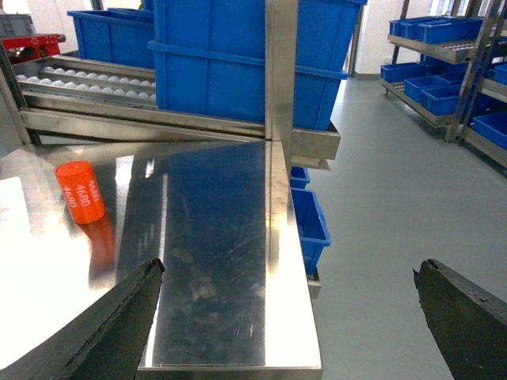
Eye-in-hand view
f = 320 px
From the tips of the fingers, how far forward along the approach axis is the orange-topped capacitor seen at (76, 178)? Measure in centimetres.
30.6 centimetres
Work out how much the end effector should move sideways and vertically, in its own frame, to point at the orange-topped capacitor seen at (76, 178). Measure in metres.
left 0.264 metres, down 0.125 metres
